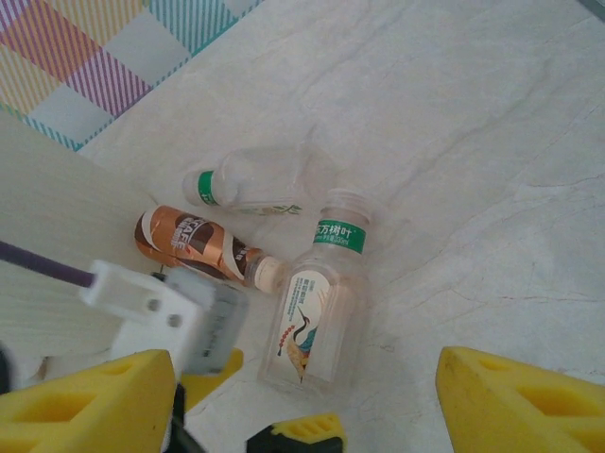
**Question:** From the camera's view, does the green-banded bottle @ (250, 184) add to the count of things on the gripper's left side?
**Answer:** yes

**Question:** Which image half, right or left, should the arm drop a lid in so it is on the other side from the brown-labelled bottle @ (194, 241)?
**Answer:** right

**Question:** If a pan meant to centre the brown-labelled bottle @ (194, 241) went the wrong way, which edge of the view would the brown-labelled bottle @ (194, 241) drift toward, left or right?
**Answer:** left

